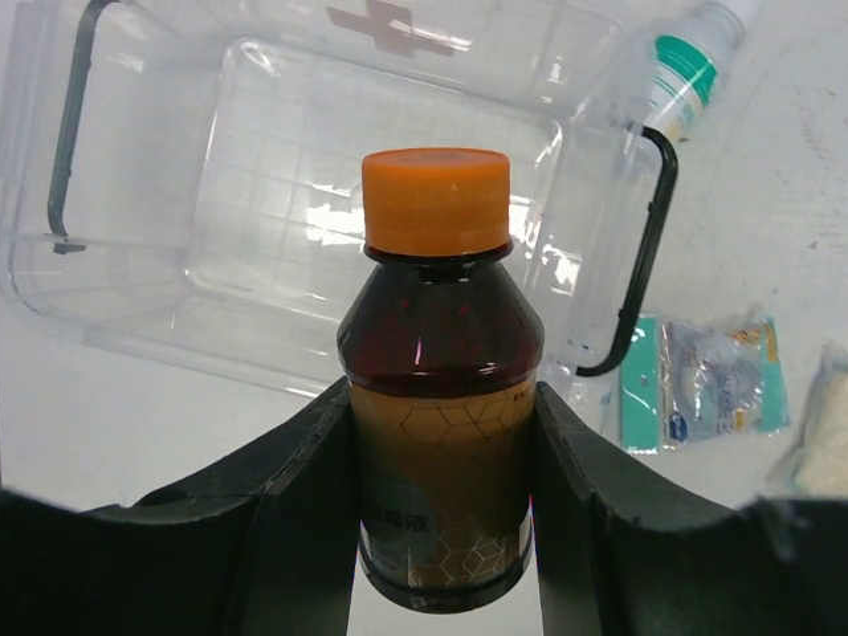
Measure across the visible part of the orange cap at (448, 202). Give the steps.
Actual size ~ 2.7 cm
Endpoints: (363, 202), (508, 202)
Size in pixels = 508 - 363 = 145 px
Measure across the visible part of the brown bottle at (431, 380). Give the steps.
Actual size ~ 3.6 cm
Endpoints: (350, 380), (533, 380)
Size in pixels = 533 - 350 = 183 px
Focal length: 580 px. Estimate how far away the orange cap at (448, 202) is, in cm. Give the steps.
Depth = focal length * actual size / size in pixels = 580 * 2.7 / 145 = 10.8 cm
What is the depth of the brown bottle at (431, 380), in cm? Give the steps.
Depth = focal length * actual size / size in pixels = 580 * 3.6 / 183 = 11.4 cm
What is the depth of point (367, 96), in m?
0.318
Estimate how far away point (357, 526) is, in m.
0.127
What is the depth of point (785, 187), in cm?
32.5
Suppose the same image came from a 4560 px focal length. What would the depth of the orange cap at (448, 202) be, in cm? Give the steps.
Depth = focal length * actual size / size in pixels = 4560 * 2.7 / 145 = 84.9 cm
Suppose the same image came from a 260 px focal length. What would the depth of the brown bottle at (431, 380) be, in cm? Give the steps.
Depth = focal length * actual size / size in pixels = 260 * 3.6 / 183 = 5.1 cm
